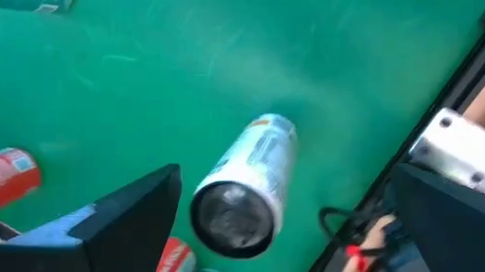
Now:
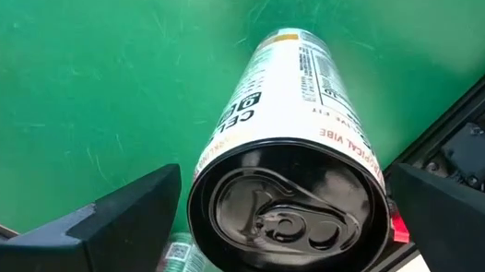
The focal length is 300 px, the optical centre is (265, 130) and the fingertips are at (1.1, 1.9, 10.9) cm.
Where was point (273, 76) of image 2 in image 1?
[238, 151]
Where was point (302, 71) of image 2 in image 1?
[254, 148]
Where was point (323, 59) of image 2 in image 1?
[276, 139]
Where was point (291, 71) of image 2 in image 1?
[249, 148]
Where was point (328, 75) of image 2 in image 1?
[272, 149]
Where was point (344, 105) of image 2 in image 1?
[267, 167]
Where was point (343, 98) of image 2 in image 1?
[272, 162]
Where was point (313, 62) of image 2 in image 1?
[266, 142]
